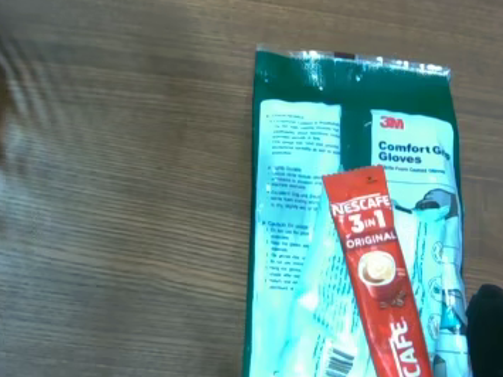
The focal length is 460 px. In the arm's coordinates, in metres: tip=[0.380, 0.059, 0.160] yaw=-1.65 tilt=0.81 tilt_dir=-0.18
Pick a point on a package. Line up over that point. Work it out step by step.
Package: at (353, 112)
Where the gripper would land: (201, 316)
Error right in the image ≈ 0.093 m
Error up in the image ≈ 0.122 m
Image right, in the arm's axes = (cos(yaw), sin(yaw)) = (cos(-1.65), sin(-1.65)) = (-0.079, -0.997)
Image up, in the arm's axes = (-sin(yaw), cos(yaw)) = (0.997, -0.079)
Move = error right · image right + error up · image up = 0.093 · (-0.079, -0.997) + 0.122 · (0.997, -0.079) = (0.114, -0.102) m
New position = tip + move = (0.380, 0.059) + (0.114, -0.102) = (0.494, -0.043) m
Distance to move = √(0.114² + (-0.102)²) = 0.153 m
Lined up before the move (within 0.02 m)? 0.153 ≥ 0.02, so no
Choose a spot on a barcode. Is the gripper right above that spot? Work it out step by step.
Barcode: at (340, 360)
Where the gripper would land: (201, 316)
Error right in the image ≈ 0.067 m
Error up in the image ≈ -0.021 m
Image right, in the arm's axes = (cos(yaw), sin(yaw)) = (cos(-1.65), sin(-1.65)) = (-0.079, -0.997)
Image up, in the arm's axes = (-sin(yaw), cos(yaw)) = (0.997, -0.079)
Move = error right · image right + error up · image up = 0.067 · (-0.079, -0.997) + (-0.021) · (0.997, -0.079) = (-0.026, -0.065) m
New position = tip + move = (0.380, 0.059) + (-0.026, -0.065) = (0.354, -0.006) m
Distance to move = √((-0.026)² + (-0.065)²) = 0.070 m
Lined up (within 0.02 m)? 0.070 ≥ 0.02, so no
